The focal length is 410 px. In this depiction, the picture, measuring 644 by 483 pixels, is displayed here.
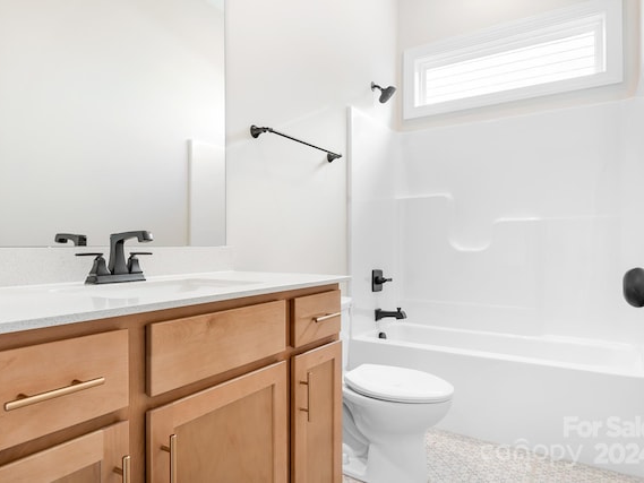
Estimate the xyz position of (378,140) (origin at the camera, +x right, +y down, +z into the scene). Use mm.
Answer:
(410, -731, 2977)

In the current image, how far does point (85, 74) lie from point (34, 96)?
0.58 feet

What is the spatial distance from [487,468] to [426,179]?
2013 millimetres

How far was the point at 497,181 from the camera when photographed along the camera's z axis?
292 cm

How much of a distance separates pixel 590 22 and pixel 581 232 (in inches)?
54.9

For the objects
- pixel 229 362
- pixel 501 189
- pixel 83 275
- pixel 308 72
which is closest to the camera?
pixel 229 362

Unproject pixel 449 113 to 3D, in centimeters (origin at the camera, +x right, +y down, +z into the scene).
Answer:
(98, -98, 314)

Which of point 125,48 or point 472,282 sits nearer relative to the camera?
point 125,48

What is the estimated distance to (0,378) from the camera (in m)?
0.56

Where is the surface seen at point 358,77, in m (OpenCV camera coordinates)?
(0.24, -1.09, 2.73)

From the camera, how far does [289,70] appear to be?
206cm

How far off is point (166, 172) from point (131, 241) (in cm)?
28

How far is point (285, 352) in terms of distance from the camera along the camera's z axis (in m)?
1.14

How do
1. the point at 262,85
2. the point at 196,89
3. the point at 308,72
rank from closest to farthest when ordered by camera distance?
1. the point at 196,89
2. the point at 262,85
3. the point at 308,72

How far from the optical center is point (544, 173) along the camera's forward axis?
2.78m

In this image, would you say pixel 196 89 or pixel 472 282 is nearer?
pixel 196 89

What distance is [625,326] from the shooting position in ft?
8.17

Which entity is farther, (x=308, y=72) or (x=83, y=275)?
(x=308, y=72)

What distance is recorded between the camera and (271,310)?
3.54ft

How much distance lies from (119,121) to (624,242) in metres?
2.82

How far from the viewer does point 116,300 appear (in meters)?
0.81

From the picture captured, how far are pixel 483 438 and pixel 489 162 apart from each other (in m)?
1.82

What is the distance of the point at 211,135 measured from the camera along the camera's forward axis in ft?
5.30
